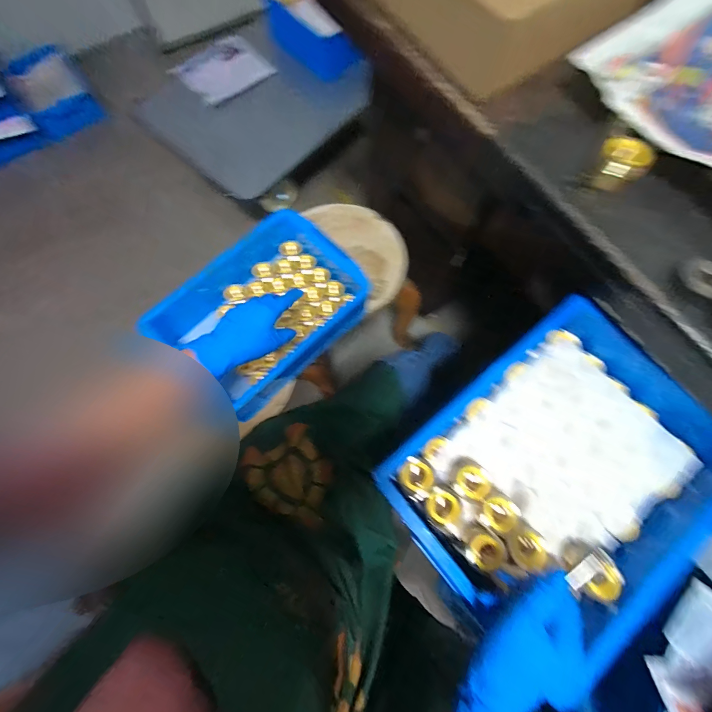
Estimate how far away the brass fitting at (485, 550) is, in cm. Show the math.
Edge pixels: (465, 552), (506, 552)
True size: about 4.4 cm
Apparent size = 506 - 465 = 41 px
Focal length: about 330 px
Distance = focal length * true size / apparent size = 330 * 4.4 / 41 = 35.4 cm
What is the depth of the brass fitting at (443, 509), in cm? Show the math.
Edge pixels: (424, 507), (461, 507)
True size: about 4.1 cm
Apparent size = 461 - 424 = 37 px
Distance = focal length * true size / apparent size = 330 * 4.1 / 37 = 36.6 cm
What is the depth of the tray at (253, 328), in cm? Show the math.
Edge pixels: (200, 363), (335, 243)
True size: about 33.8 cm
Apparent size = sqrt((335 - 200)^2 + (363 - 243)^2) = 181 px
Distance = focal length * true size / apparent size = 330 * 33.8 / 181 = 61.6 cm
